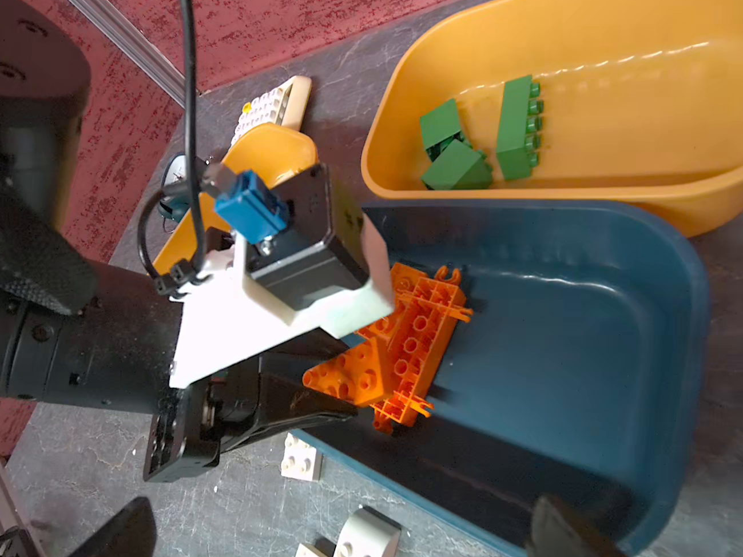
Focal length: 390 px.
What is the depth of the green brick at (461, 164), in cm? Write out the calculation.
Real span ≈ 4.1 cm
Edges: (431, 165), (487, 164)
Span in pixels = sqrt((487 - 431)^2 + (165 - 164)^2) = 56 px
Distance = focal length * real span / span in pixels = 390 * 4.1 / 56 = 28.6 cm
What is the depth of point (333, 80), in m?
0.505
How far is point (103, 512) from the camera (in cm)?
43.8
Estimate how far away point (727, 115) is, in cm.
23.1
